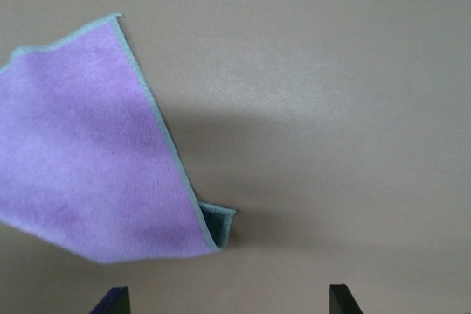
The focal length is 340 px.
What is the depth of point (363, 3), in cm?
25.5
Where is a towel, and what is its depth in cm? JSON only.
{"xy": [77, 167], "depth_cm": 25.9}
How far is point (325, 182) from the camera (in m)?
0.273
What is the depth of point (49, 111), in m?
0.253
